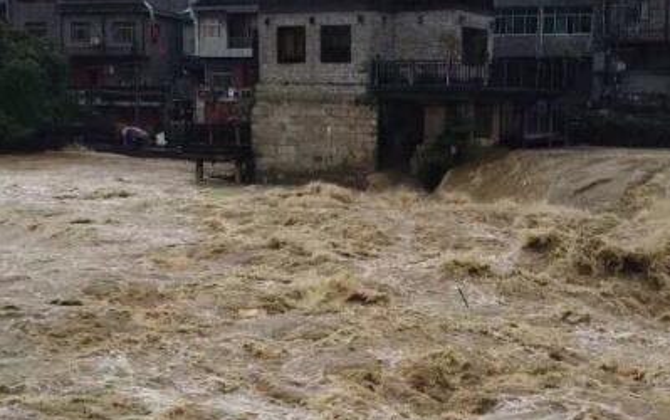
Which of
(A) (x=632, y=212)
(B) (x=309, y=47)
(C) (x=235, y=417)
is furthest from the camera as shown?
(B) (x=309, y=47)

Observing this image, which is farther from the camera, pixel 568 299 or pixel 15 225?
pixel 15 225

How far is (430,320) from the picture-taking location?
49.5ft

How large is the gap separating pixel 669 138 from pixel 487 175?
10.4 m

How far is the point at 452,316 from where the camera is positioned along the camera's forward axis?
1534 centimetres

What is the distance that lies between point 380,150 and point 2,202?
12001 mm

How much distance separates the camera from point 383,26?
103ft

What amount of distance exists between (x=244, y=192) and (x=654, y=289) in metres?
16.4

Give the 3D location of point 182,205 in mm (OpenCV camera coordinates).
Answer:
(-4451, -127, 26883)

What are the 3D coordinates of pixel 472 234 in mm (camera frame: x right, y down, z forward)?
(3287, 579, 21680)

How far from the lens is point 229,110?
4369cm

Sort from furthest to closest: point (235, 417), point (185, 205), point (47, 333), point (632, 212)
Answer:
1. point (185, 205)
2. point (632, 212)
3. point (47, 333)
4. point (235, 417)

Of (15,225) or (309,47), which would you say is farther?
(309,47)

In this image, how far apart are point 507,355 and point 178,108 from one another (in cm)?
3569

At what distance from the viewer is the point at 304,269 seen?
18460mm

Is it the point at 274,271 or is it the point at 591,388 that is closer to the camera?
the point at 591,388

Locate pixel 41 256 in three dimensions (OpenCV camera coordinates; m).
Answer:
(-6.22, 0.97, 19.67)

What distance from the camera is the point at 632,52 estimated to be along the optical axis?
43.2 metres

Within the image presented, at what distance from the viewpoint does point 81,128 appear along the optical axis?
146 ft

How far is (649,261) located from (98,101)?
117 feet

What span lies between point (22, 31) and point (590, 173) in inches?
1094

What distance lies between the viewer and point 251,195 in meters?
28.9

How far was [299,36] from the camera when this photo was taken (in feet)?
107
